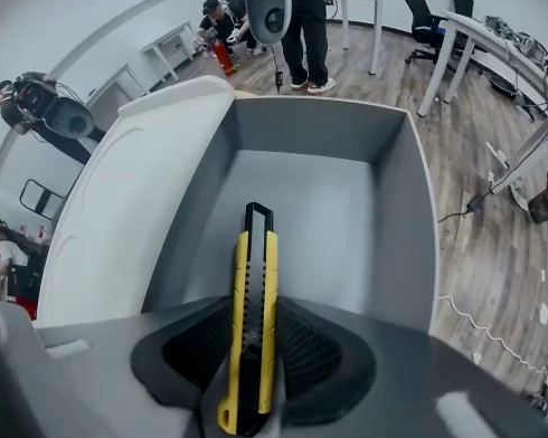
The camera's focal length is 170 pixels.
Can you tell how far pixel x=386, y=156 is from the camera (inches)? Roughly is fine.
approx. 4 in

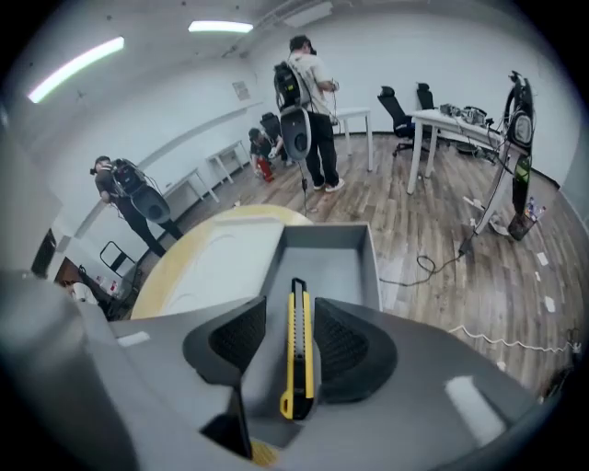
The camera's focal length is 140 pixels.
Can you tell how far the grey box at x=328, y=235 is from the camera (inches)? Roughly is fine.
approx. 7 in

